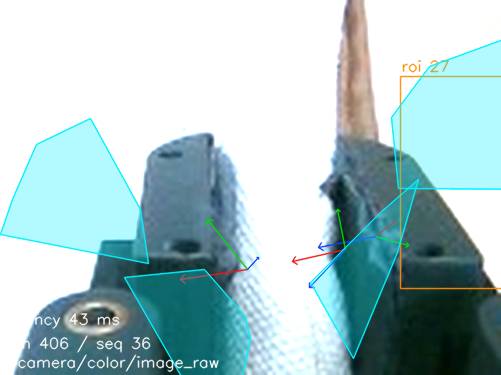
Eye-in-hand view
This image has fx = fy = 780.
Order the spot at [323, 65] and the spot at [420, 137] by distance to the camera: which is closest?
the spot at [323, 65]
